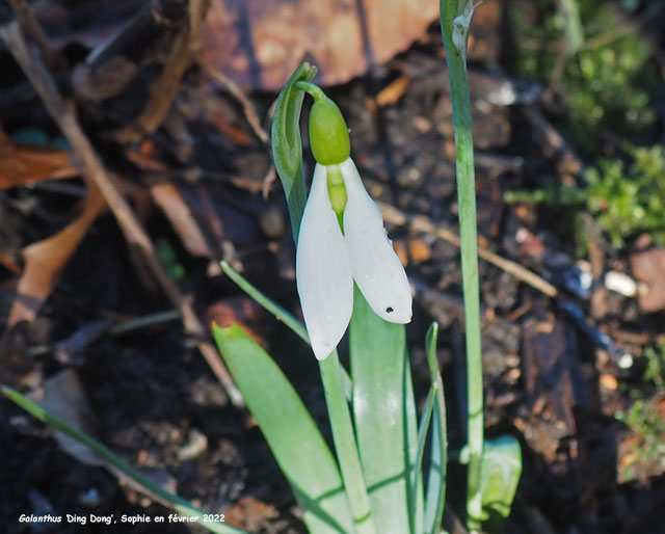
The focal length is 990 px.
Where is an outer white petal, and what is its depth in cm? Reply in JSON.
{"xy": [322, 270], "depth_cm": 14.4}
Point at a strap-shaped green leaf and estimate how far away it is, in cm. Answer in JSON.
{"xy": [288, 431], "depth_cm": 18.5}
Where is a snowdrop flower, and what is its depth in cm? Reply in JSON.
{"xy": [342, 240], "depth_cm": 14.4}
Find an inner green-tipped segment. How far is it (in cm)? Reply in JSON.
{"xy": [337, 192], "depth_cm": 14.5}
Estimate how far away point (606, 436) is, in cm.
22.9
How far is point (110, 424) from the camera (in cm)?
22.7
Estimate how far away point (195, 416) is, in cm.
23.3
